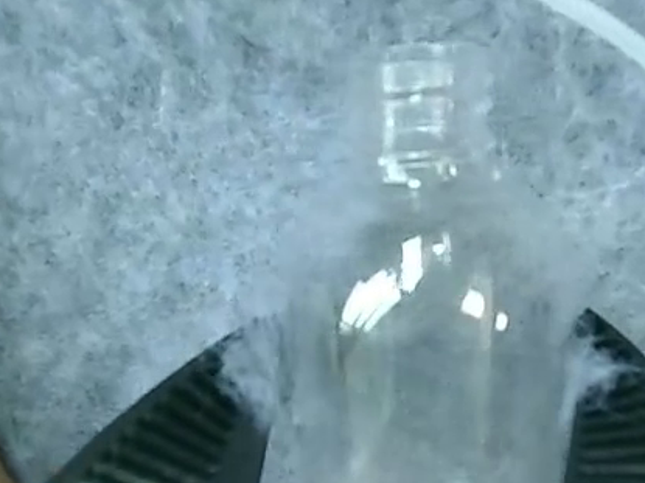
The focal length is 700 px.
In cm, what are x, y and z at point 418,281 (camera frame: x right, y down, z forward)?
(1.6, 0.7, 11.4)

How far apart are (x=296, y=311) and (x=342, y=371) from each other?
0.043 ft

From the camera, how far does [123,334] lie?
131 mm

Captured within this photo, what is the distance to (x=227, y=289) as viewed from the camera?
126mm

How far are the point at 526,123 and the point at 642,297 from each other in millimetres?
36

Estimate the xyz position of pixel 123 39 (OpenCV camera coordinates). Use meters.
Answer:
(-0.031, -0.032, 0.110)

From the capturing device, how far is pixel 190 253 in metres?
0.123

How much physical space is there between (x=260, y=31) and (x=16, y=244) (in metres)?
0.059

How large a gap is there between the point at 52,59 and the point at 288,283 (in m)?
0.053

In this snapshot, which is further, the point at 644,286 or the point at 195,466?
the point at 644,286

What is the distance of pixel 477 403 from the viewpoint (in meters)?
0.118

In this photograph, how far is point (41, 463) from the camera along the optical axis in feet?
0.478

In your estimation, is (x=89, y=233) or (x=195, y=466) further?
(x=89, y=233)

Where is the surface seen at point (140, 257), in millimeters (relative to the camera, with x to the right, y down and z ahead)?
(-32, 3, 125)

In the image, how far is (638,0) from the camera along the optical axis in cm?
9.9

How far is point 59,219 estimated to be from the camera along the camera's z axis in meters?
0.124

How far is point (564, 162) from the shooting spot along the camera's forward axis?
109 mm

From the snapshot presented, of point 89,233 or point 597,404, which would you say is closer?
point 597,404

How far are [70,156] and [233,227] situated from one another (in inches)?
1.18

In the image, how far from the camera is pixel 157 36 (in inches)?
4.30

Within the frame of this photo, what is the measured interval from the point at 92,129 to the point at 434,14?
58 millimetres
